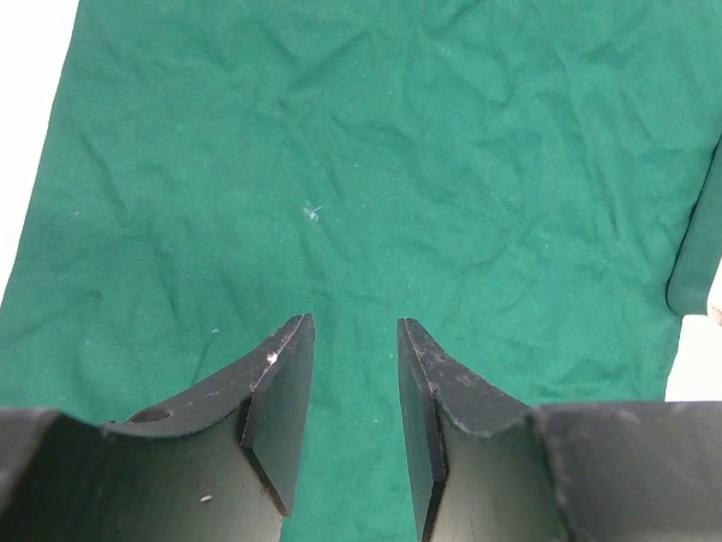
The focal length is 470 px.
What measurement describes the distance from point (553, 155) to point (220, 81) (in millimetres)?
271

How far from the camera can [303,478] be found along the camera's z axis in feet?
1.126

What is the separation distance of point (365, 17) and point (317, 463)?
317 millimetres

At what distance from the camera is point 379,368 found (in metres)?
0.356

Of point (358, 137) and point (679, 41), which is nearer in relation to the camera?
point (358, 137)

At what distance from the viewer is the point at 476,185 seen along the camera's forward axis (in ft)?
1.211

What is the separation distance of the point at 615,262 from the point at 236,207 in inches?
13.86

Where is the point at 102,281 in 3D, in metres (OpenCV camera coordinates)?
(-0.152, 0.006, 0.278)

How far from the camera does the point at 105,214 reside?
27.5cm

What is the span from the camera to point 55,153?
10.32 inches

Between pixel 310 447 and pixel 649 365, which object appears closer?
pixel 310 447

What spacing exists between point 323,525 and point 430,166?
0.283 meters

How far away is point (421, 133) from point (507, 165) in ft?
0.272

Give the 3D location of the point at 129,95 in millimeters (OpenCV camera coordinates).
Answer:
(-133, -101, 272)

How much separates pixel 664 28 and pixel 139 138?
461 mm

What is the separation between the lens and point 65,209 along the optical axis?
267mm

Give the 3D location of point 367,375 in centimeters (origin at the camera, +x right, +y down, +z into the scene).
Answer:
(0.5, 7.9, 35.3)

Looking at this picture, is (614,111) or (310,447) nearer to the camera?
(310,447)

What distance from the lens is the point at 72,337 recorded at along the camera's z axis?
276 millimetres

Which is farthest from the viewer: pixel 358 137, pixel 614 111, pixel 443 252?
pixel 614 111

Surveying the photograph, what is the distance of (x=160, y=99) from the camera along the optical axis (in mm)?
278

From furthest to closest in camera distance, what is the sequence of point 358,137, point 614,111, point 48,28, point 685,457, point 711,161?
1. point 711,161
2. point 614,111
3. point 358,137
4. point 48,28
5. point 685,457

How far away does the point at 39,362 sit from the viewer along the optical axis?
27.2 cm
